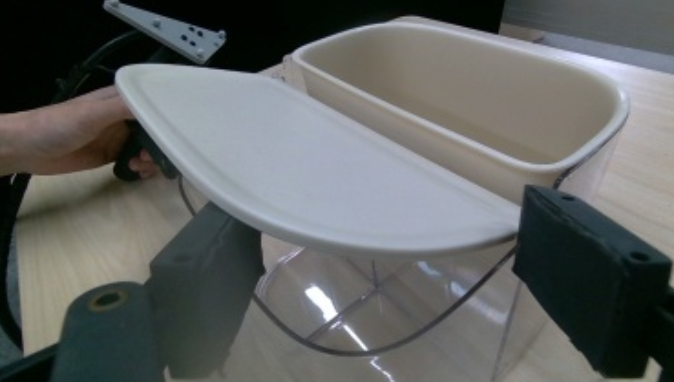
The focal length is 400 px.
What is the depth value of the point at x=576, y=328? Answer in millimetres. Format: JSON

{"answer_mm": 77}

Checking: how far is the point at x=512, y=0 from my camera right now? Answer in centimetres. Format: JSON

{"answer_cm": 172.1}

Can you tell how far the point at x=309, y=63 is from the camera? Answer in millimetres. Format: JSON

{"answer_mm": 225}

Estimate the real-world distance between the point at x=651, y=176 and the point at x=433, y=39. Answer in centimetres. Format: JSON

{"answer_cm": 22.0}

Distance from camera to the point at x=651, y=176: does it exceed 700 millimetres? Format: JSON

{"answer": false}

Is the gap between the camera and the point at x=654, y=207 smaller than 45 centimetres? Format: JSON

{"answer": true}

